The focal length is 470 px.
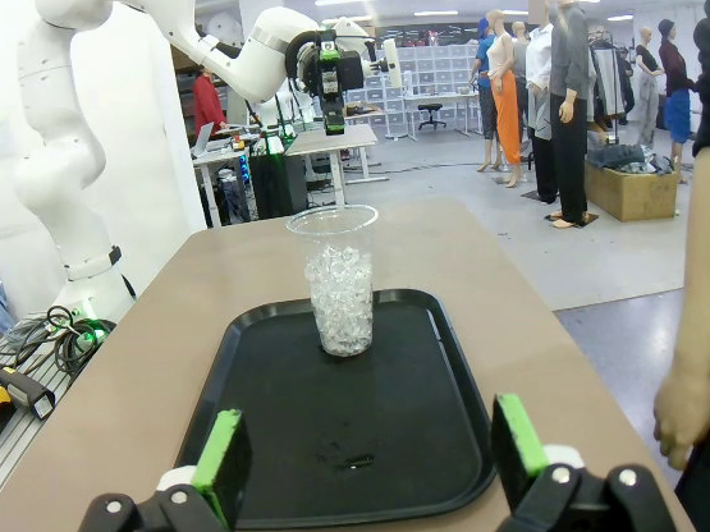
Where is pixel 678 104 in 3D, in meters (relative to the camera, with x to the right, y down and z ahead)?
(3.201, -1.571, 3.605)

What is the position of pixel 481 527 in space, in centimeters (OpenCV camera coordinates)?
(8.5, 17.0, 26.5)

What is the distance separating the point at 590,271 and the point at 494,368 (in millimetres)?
2403

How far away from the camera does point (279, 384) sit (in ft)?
1.453

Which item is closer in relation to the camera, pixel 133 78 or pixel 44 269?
pixel 133 78

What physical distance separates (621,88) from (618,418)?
4.676 metres

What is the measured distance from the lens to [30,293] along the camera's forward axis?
207.3cm

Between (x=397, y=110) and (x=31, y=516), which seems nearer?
(x=31, y=516)

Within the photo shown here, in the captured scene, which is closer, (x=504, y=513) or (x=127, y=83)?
(x=504, y=513)

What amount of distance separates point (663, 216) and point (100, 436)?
150.30 inches

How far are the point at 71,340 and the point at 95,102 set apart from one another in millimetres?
1345

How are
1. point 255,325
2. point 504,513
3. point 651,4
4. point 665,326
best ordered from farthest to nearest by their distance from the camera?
point 651,4, point 665,326, point 255,325, point 504,513

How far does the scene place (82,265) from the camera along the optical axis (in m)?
0.783

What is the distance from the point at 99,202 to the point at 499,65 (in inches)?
154.87

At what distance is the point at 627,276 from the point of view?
234.7 cm

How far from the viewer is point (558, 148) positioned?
3129mm

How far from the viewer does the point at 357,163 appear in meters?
5.075

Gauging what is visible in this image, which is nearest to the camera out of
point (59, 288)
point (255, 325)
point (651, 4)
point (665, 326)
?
point (255, 325)

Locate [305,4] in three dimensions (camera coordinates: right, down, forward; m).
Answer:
(-0.577, -3.251, 5.156)

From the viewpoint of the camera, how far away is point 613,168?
323.4 centimetres

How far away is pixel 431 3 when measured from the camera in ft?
17.329

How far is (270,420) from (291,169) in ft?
8.994

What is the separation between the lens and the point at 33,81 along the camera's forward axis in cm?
62.8
